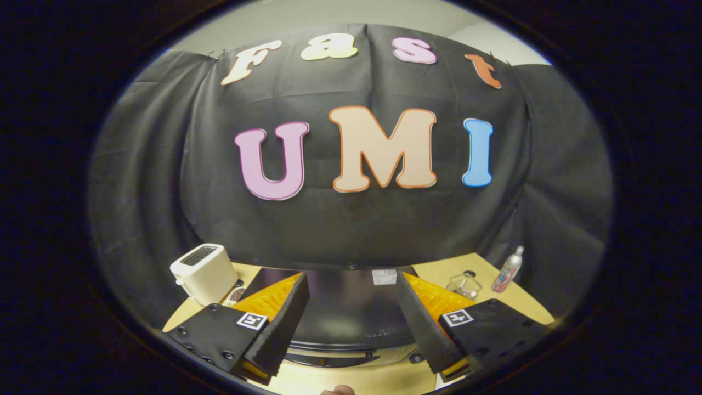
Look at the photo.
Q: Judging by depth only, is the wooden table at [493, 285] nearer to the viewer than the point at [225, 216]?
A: yes
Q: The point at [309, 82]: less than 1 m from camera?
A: yes
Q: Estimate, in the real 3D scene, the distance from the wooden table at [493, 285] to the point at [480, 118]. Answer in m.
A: 0.717 m
